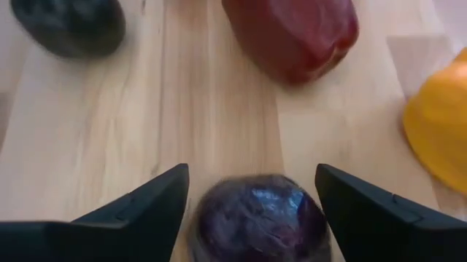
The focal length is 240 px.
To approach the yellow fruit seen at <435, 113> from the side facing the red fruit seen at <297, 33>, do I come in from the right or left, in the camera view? Left
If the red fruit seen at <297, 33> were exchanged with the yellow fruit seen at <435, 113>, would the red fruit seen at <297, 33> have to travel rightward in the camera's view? Yes
